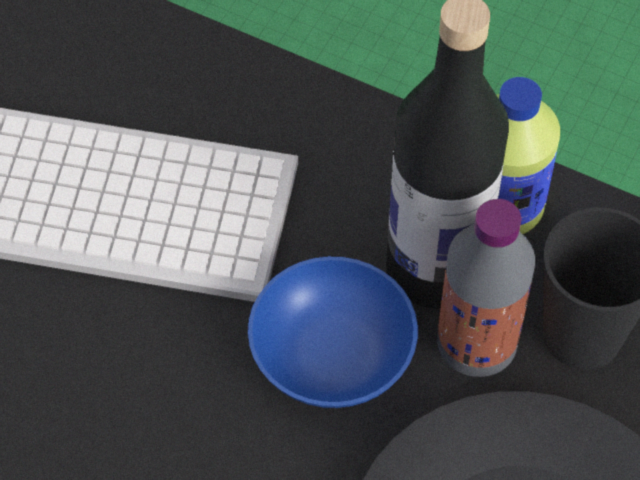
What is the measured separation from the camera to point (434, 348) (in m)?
1.239

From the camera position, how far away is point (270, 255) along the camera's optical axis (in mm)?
1265

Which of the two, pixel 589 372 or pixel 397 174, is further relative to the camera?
pixel 589 372

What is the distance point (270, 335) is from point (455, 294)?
157mm

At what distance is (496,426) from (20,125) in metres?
0.447

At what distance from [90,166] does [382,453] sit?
0.331m

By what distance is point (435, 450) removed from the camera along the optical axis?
1.183 meters

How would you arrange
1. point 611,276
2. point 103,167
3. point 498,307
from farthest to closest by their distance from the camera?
point 103,167, point 611,276, point 498,307

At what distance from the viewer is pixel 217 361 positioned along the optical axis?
4.046ft

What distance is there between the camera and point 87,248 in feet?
4.148

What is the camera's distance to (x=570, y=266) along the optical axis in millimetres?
1216

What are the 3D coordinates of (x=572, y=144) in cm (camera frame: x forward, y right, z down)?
(217.8, 33.0, -12.5)

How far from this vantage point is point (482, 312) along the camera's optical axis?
1145 millimetres

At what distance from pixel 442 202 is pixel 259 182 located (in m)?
0.210

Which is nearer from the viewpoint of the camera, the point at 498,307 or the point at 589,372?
the point at 498,307

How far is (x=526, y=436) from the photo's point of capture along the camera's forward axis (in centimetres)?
119.1

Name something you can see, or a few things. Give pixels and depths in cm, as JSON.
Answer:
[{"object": "keyboard", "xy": [141, 204], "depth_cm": 128.5}, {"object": "bottle", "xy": [444, 155], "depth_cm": 109.3}]

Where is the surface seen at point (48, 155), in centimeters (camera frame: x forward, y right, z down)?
(130.9, -21.3, -6.6)
